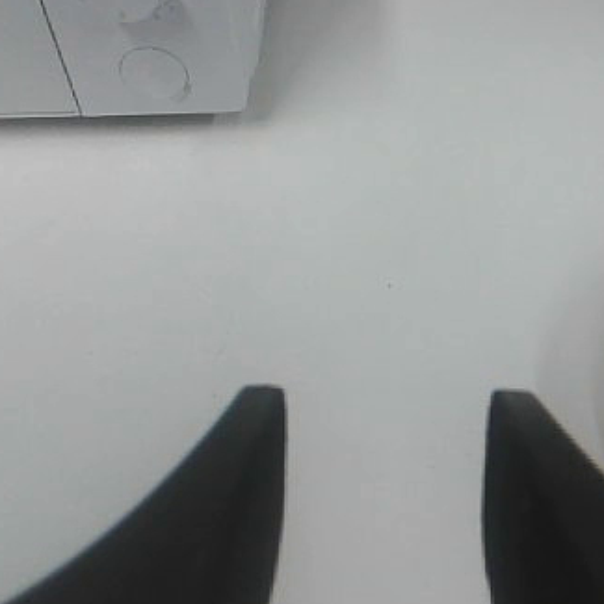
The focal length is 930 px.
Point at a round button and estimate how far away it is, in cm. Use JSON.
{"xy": [153, 73], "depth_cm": 44.1}
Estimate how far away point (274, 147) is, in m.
0.472
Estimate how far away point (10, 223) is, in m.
0.438
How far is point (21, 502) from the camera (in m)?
0.340
